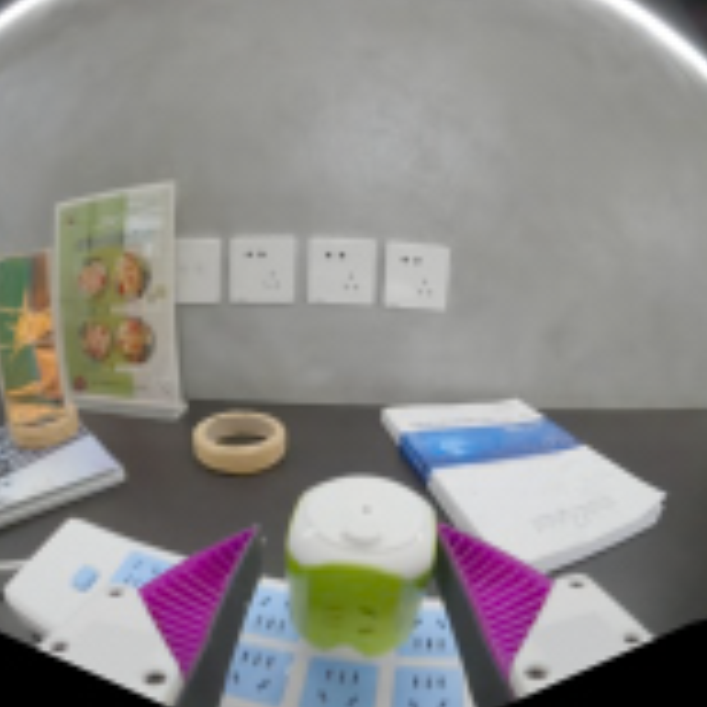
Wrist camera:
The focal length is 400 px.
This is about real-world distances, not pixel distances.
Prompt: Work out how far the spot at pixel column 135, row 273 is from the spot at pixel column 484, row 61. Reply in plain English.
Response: approx 58.8 centimetres

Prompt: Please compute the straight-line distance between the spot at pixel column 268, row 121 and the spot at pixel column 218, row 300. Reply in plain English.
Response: About 25.8 centimetres.

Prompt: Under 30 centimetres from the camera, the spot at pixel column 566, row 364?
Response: No

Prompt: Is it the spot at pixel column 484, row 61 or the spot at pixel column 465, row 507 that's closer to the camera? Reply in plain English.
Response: The spot at pixel column 465, row 507 sits closer.

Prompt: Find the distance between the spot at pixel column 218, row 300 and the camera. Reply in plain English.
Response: I'd estimate 51.9 centimetres.

